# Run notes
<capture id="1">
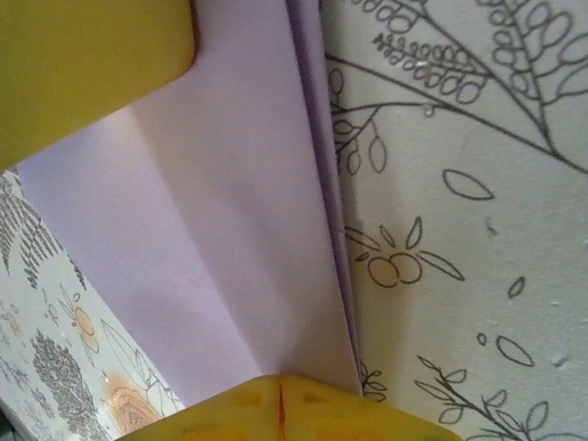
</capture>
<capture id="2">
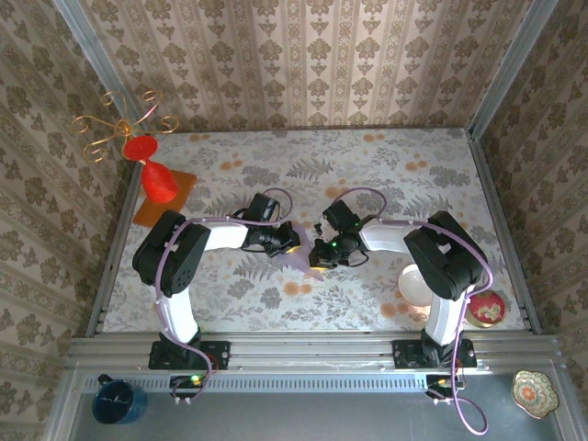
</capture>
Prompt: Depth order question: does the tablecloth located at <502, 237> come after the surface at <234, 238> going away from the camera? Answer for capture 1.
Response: nope

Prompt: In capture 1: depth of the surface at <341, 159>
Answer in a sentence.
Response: The surface at <341, 159> sits 6.6 centimeters from the camera.

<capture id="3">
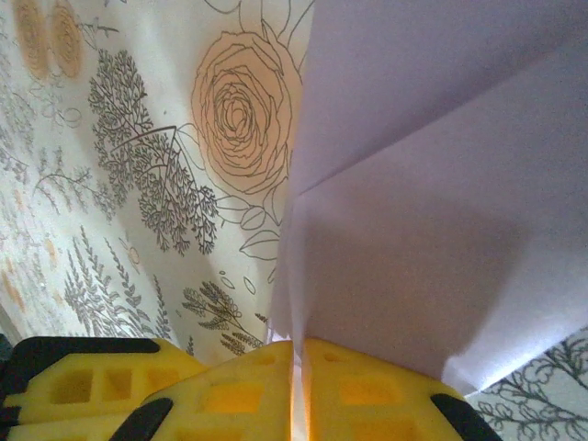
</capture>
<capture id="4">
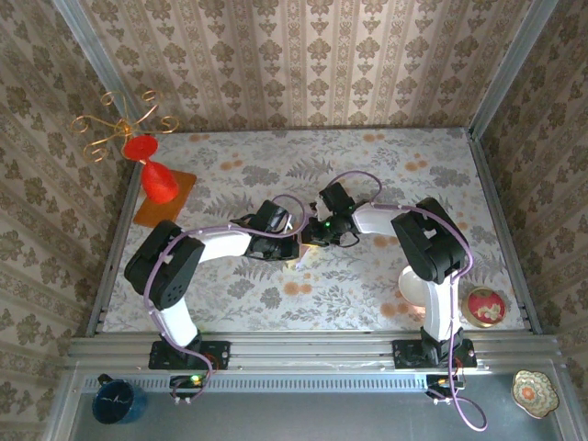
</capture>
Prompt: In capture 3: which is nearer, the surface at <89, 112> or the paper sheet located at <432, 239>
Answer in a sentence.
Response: Of the surface at <89, 112> and the paper sheet located at <432, 239>, nearest the camera position is the paper sheet located at <432, 239>.

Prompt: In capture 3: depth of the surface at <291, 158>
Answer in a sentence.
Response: Relative to the camera, the surface at <291, 158> sits at a depth of 8.2 centimeters.

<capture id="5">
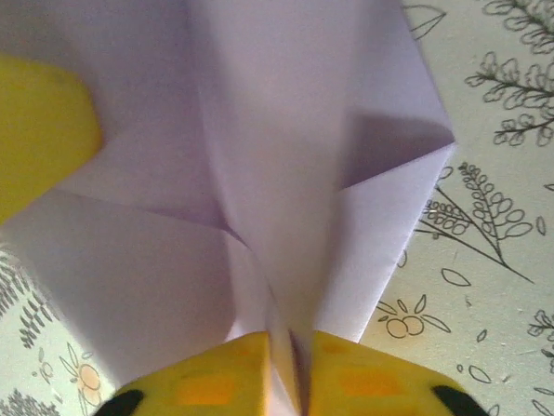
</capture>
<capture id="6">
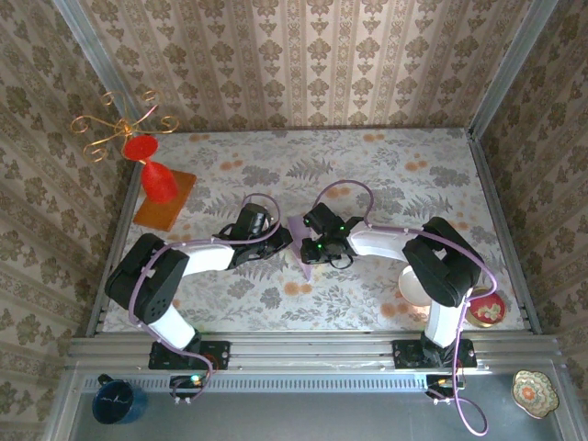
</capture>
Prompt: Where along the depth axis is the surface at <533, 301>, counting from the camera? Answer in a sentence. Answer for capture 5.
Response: The surface at <533, 301> lies at roughly 7.6 centimeters from the camera.

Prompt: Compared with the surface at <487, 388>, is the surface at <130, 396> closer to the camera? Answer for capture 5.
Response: yep

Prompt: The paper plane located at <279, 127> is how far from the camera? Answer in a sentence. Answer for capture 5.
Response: From where the picture was taken, the paper plane located at <279, 127> is about 9.1 centimeters away.

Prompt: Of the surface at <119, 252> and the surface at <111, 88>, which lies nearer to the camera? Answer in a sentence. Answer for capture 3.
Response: In the comparison between the surface at <119, 252> and the surface at <111, 88>, the closer to the camera is the surface at <111, 88>.

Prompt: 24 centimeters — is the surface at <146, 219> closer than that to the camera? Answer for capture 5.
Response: yep

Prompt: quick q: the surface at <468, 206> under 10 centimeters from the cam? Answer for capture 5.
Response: yep

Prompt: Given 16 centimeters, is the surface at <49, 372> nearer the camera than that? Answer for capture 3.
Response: yep

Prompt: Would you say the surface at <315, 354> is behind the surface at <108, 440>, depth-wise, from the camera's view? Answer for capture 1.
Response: nope

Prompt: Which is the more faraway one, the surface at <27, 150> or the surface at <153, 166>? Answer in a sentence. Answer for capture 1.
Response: Depth comparison of the surface at <27, 150> and the surface at <153, 166>: the farther is the surface at <153, 166>.

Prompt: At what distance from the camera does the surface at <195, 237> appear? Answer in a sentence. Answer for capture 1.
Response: The distance from the camera to the surface at <195, 237> is 9.0 centimeters.

